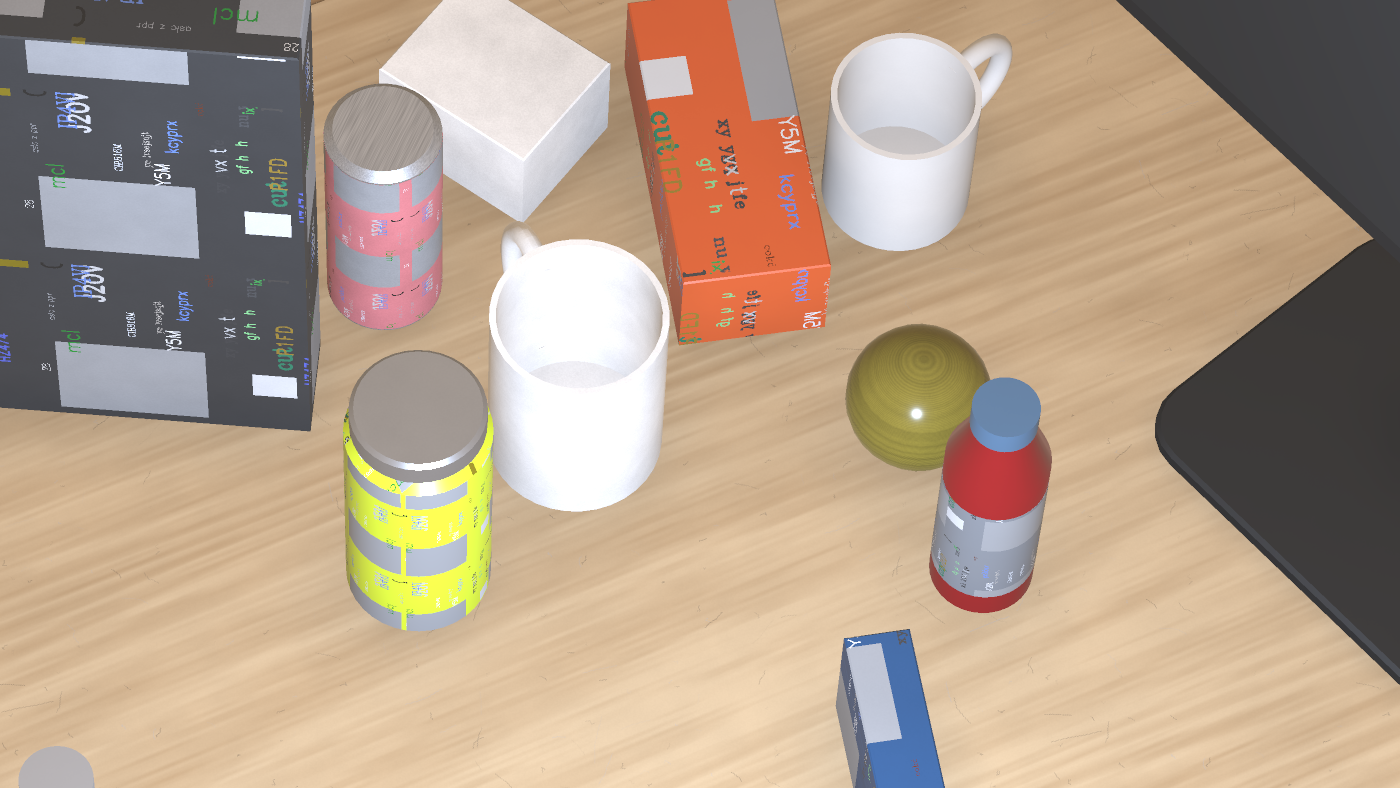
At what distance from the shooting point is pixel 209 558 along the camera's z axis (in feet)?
9.252

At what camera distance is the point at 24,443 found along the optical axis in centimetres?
284.6

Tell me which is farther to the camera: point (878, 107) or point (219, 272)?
point (878, 107)

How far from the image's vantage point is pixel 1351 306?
114.10 inches

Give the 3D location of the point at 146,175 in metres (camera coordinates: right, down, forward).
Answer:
(-0.236, -0.093, 2.674)

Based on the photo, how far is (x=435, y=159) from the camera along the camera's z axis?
9.119 feet

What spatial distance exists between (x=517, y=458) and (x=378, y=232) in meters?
0.119

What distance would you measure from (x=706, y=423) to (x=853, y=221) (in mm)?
123

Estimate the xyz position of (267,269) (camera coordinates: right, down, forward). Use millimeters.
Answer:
(-189, -54, 2734)

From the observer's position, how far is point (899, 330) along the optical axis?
2826 mm

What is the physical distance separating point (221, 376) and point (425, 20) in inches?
8.12

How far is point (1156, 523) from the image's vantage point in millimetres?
2848

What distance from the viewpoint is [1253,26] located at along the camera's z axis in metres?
2.730

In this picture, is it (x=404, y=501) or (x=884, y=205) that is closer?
(x=404, y=501)

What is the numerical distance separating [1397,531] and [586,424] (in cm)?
37.5

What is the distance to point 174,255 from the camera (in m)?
2.729
